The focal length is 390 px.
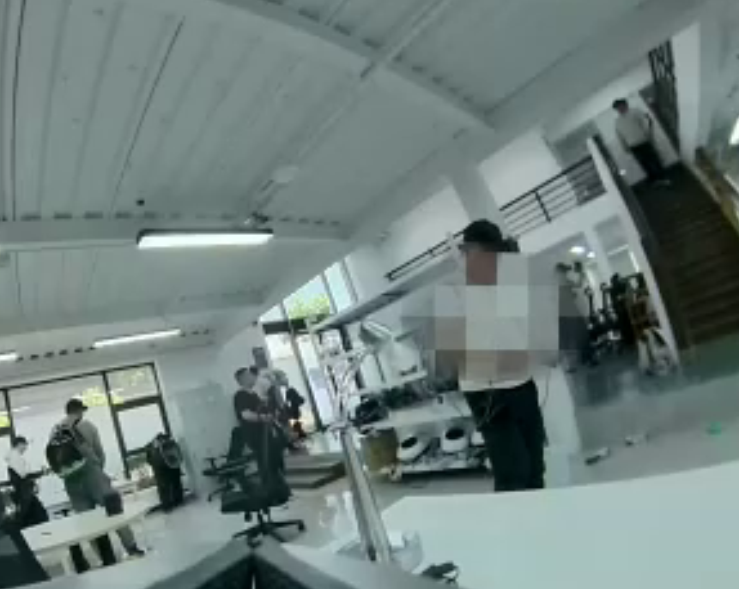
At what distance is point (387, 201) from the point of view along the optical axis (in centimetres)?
414.4

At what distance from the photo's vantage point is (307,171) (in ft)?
10.697

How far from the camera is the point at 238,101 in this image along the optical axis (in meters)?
2.233

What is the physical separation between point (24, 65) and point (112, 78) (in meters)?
0.453

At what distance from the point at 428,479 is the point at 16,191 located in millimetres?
4033

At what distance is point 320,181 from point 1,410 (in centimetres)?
482.6

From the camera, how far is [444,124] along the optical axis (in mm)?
3341

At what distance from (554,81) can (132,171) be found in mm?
3275

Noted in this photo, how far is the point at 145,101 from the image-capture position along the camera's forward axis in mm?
1885

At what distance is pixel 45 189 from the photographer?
1.993m

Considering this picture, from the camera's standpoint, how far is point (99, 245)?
8.258ft

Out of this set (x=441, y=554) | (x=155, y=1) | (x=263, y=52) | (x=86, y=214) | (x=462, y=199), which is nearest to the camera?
(x=441, y=554)

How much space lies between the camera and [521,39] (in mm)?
2611

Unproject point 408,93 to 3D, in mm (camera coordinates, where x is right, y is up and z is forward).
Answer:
(295, 1309, 2541)

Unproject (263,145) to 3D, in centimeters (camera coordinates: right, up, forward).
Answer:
(-72.0, 110.9, 273.1)

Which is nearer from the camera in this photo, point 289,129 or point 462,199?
point 289,129

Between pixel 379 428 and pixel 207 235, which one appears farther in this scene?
pixel 379 428

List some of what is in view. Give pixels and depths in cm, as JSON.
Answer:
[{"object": "slim post", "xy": [361, 487], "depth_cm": 59.0}]
